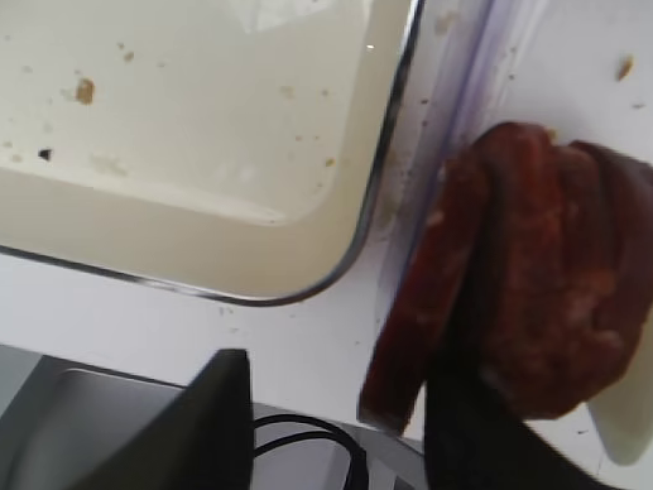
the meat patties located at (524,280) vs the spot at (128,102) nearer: the meat patties located at (524,280)
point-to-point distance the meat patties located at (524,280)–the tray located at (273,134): 8.1 centimetres
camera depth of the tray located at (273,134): 16.1 centimetres
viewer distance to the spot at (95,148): 17.0 centimetres
